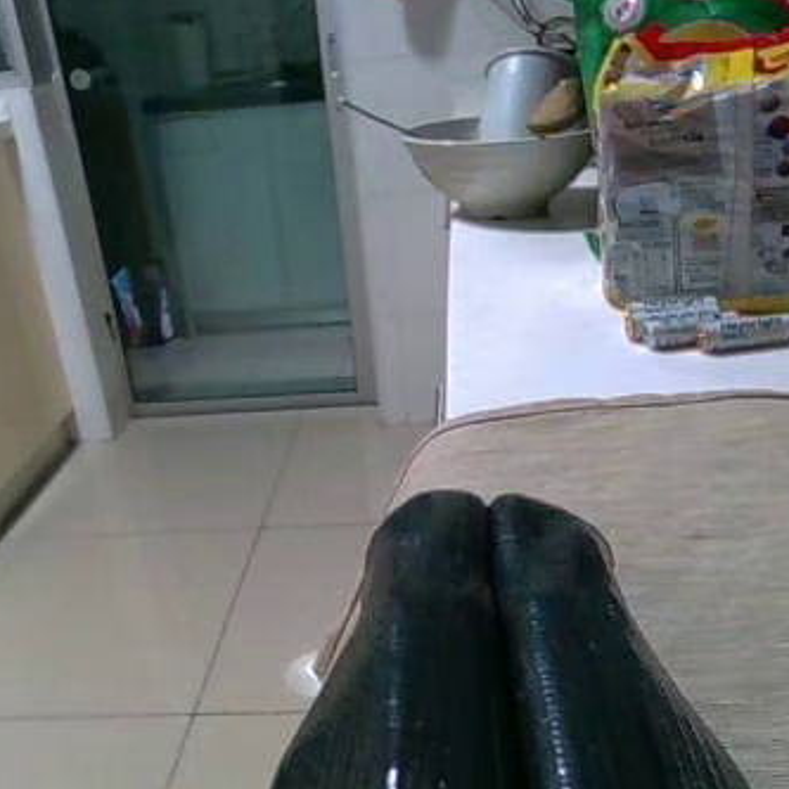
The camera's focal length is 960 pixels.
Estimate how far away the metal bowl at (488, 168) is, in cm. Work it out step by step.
Actual size ≈ 12.3 cm
Edge pixels: (413, 161), (573, 177)
Size in the image = sqrt((573 - 413)^2 + (177 - 161)^2) = 161 px
Distance from the camera = focal length * actual size / size in the image = 960 * 12.3 / 161 = 73.3 cm
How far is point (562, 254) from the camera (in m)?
0.644
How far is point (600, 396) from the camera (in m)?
0.423
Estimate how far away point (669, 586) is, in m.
0.283
